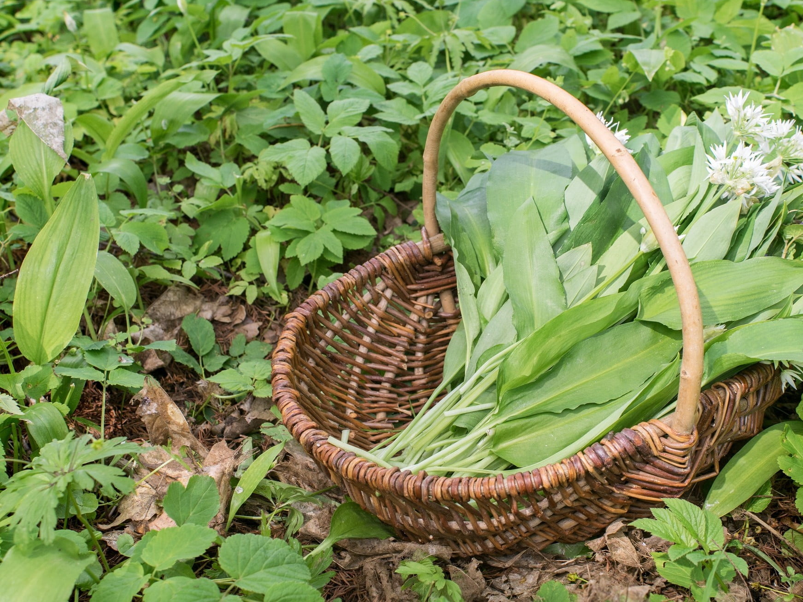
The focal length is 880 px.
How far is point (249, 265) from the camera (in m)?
0.64
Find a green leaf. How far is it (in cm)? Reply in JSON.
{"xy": [57, 275], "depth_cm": 49.6}
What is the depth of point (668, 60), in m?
0.69
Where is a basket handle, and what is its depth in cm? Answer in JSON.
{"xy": [632, 185], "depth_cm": 43.0}
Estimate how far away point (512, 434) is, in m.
0.48
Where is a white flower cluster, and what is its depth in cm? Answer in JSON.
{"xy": [760, 153], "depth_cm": 50.3}
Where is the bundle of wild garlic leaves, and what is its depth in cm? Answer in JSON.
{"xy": [616, 286], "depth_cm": 50.1}
